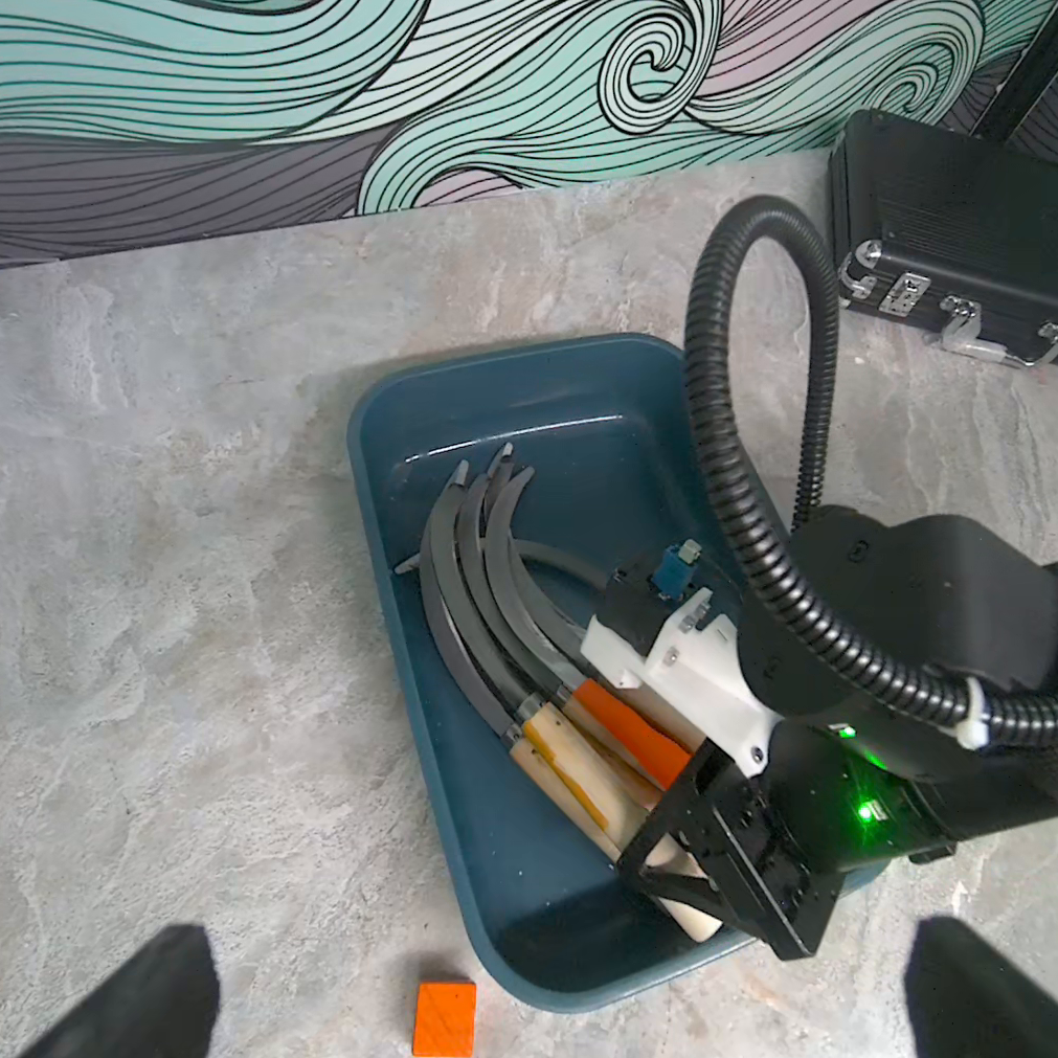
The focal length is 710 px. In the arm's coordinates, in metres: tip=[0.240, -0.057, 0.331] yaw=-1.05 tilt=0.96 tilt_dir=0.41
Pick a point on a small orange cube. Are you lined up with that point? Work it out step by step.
Small orange cube: at (443, 1031)
Spot straight below the gripper: (475, 938)
Error right in the image ≈ -0.012 m
Error up in the image ≈ -0.037 m
Image right, in the arm's axes = (cos(yaw), sin(yaw)) = (cos(-1.05), sin(-1.05)) = (0.498, -0.867)
Image up, in the arm's axes = (-sin(yaw), cos(yaw)) = (0.867, 0.498)
Move = error right * image right + error up * image up = -0.012 * (0.498, -0.867) + (-0.037) * (0.867, 0.498) = (-0.038, -0.008) m
Target = tip + move = (0.240, -0.057) + (-0.038, -0.008) = (0.202, -0.065) m
Length of the move = sqrt((-0.038)^2 + (-0.008)^2) = 0.039 m
Lined up (within 0.02 m)? 0.039 >= 0.02, so no
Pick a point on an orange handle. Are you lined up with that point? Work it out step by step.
Orange handle: at (659, 756)
Spot straight below the gripper: (475, 938)
Error right in the image ≈ 0.103 m
Error up in the image ≈ 0.086 m
Image right, in the arm's axes = (cos(yaw), sin(yaw)) = (cos(-1.05), sin(-1.05)) = (0.498, -0.867)
Image up, in the arm's axes = (-sin(yaw), cos(yaw)) = (0.867, 0.498)
Move = error right * image right + error up * image up = 0.103 * (0.498, -0.867) + 0.086 * (0.867, 0.498) = (0.126, -0.046) m
Target = tip + move = (0.240, -0.057) + (0.126, -0.046) = (0.366, -0.103) m
Length of the move = sqrt(0.126^2 + (-0.046)^2) = 0.134 m
Lined up (within 0.02 m)? 0.134 >= 0.02, so no
